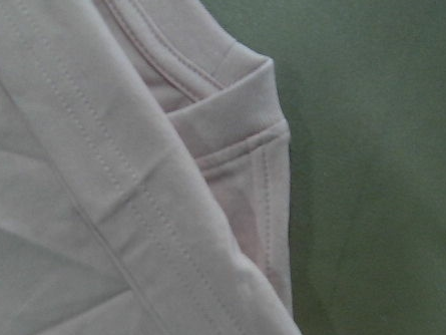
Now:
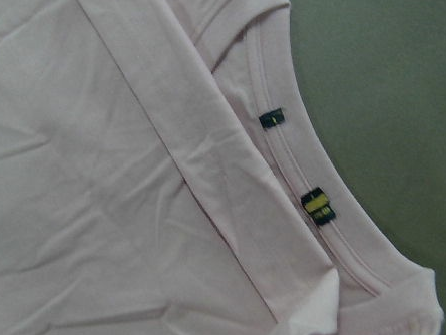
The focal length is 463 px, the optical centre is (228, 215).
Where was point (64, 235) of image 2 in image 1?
out of view
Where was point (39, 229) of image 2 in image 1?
out of view
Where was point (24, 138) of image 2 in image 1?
out of view
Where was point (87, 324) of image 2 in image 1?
out of view
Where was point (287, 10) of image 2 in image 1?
out of view
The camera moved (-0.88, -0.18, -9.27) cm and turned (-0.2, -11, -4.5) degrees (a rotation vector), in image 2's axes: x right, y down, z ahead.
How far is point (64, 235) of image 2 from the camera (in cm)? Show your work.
Same point in image 1: out of view, so can't triangulate
Depth by eye: about 26.2 cm
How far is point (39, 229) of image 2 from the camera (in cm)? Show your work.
Same point in image 1: out of view, so can't triangulate
Depth by eye: about 26.6 cm
